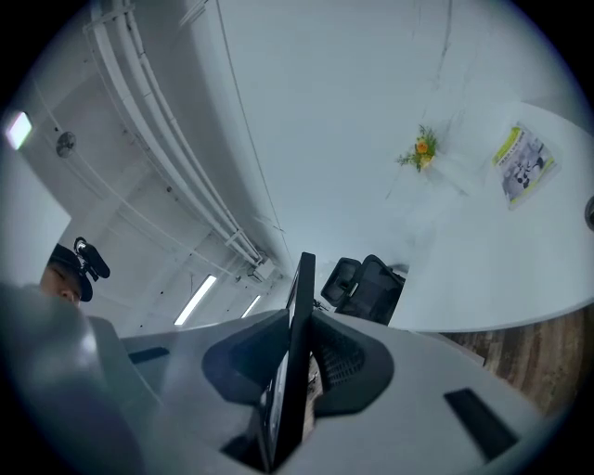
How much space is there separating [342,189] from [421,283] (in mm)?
710

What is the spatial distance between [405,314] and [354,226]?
0.77 meters

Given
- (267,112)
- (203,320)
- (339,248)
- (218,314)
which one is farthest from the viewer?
(218,314)

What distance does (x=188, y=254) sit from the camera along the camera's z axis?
2.39 meters

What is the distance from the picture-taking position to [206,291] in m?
2.28

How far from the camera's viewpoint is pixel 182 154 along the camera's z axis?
0.95m

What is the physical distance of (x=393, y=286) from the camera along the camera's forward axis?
0.87 m

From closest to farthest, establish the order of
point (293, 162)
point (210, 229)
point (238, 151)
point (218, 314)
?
point (293, 162) < point (238, 151) < point (210, 229) < point (218, 314)

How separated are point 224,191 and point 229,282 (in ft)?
8.92

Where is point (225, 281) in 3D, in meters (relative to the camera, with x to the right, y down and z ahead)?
(-2.113, 1.172, 3.667)

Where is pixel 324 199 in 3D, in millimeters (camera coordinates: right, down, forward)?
(199, -327, 1072)

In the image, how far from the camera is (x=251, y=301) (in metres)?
5.31

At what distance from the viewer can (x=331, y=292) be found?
2.864 ft

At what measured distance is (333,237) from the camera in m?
1.45

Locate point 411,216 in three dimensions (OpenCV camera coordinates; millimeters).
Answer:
(668, -145, 692)

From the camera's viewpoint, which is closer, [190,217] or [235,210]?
[190,217]

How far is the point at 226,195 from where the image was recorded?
2438 mm

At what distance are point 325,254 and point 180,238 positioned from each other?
8.581 ft

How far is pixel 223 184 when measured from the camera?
2.07 meters

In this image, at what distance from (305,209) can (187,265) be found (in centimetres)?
275.5

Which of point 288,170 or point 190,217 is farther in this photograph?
point 190,217

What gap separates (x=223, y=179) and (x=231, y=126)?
1184 mm

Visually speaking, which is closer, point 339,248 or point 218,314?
point 339,248
